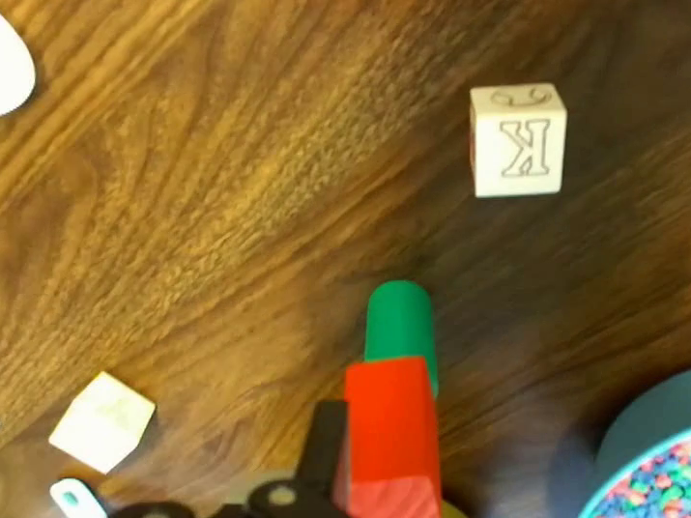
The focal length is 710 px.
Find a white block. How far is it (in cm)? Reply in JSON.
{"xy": [521, 155], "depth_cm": 24.3}
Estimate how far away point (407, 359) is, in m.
0.259
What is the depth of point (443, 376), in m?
0.343
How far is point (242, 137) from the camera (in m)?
0.271
